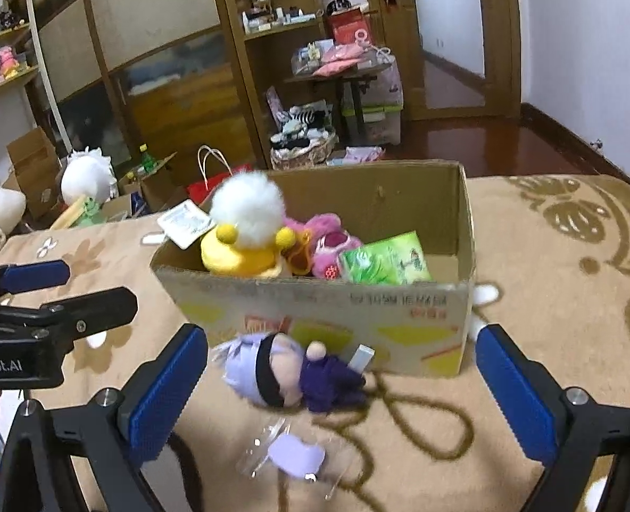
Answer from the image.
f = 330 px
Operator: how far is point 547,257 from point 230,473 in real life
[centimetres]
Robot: 35.5 cm
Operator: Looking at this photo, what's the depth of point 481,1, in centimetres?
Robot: 125.0 cm
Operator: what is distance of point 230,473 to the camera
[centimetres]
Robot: 20.6 cm
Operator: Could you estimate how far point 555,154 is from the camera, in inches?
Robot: 51.3 in
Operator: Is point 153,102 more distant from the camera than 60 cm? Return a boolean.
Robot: true
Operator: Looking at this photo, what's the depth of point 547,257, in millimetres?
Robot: 279 mm
